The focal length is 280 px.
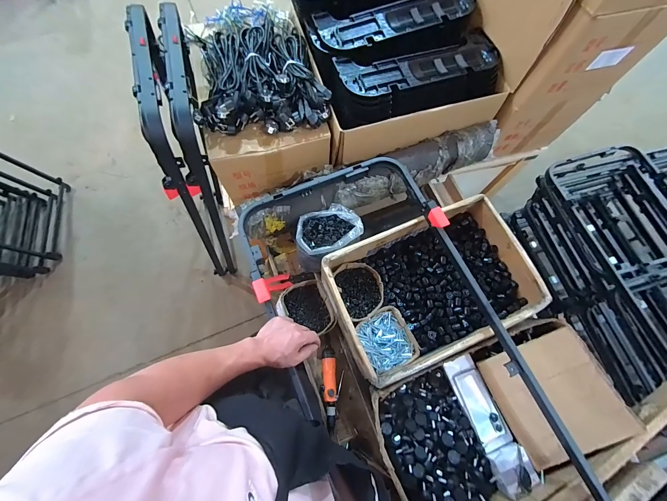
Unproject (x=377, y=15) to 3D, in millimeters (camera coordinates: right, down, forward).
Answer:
(127, -680, 825)

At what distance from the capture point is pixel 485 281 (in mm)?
831

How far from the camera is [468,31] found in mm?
886

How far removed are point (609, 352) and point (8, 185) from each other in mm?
2969

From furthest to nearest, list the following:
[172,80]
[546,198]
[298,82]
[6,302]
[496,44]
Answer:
[6,302], [546,198], [496,44], [298,82], [172,80]

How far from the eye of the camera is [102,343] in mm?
1487

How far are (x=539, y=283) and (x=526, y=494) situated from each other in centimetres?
48.5

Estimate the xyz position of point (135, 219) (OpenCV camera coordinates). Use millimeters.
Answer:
(-1136, -177, 1634)

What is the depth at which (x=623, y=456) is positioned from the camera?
61.8 cm

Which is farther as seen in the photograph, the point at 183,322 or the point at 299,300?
the point at 183,322

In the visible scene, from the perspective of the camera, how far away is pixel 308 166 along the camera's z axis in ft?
2.892

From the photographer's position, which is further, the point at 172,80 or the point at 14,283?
the point at 14,283

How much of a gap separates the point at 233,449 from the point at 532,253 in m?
1.723

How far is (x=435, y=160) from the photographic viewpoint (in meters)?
0.856

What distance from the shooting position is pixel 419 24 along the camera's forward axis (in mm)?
834

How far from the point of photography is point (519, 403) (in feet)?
2.257

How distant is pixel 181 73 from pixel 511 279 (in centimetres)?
103.5

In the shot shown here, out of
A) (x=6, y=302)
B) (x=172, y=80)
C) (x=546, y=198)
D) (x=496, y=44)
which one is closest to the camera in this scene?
(x=172, y=80)

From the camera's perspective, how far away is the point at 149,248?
1606mm

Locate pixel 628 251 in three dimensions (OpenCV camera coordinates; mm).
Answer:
(1520, 5, 1463)

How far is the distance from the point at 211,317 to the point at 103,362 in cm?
58.8

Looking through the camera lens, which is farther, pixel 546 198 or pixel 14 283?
pixel 14 283

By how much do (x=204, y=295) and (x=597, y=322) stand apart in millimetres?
1826
